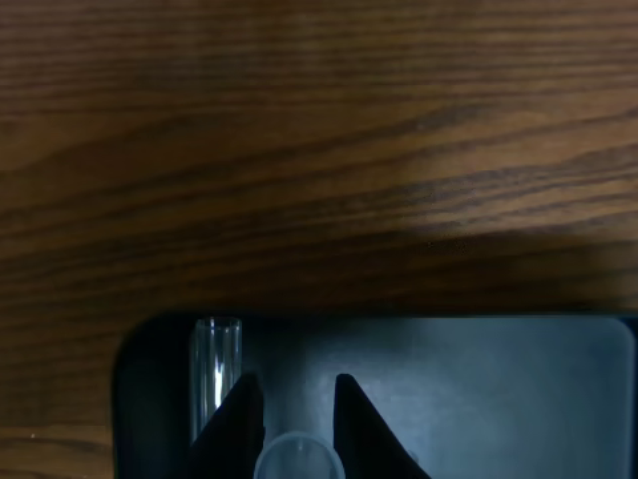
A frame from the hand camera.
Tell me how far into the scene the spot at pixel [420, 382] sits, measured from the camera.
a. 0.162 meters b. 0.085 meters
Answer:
a.
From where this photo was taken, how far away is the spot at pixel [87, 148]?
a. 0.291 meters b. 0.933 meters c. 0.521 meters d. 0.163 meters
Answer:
d.
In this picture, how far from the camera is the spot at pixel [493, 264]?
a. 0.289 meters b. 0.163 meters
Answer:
b.
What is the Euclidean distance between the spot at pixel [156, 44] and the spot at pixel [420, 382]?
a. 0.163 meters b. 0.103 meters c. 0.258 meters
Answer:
a.
